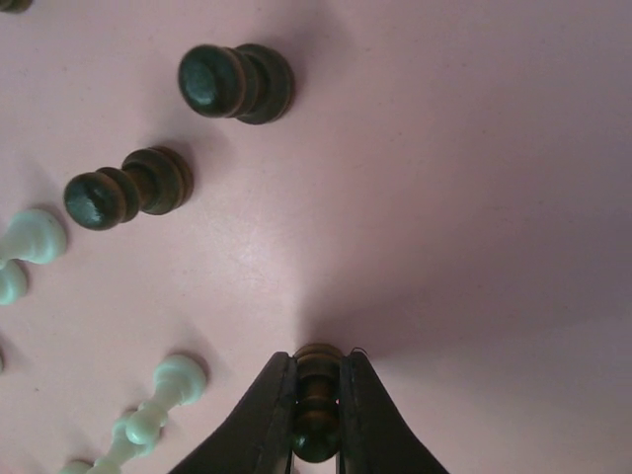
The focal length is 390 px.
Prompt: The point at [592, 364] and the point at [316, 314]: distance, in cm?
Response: 6.5 centimeters

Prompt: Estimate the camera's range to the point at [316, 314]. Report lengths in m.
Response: 0.099 meters

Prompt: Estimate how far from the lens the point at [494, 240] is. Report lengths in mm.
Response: 83 millimeters

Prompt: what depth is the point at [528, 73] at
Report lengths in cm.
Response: 7.2 centimeters

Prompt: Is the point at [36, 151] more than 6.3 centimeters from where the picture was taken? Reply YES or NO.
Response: YES

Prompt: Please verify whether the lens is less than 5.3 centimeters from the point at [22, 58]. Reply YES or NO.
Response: NO

